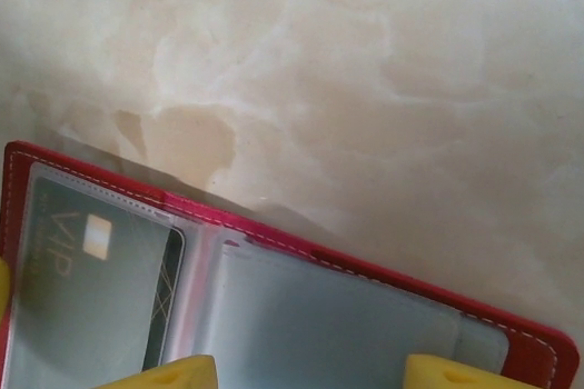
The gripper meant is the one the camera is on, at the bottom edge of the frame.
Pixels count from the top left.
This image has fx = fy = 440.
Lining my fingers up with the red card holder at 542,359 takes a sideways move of 1.8 in to the right.
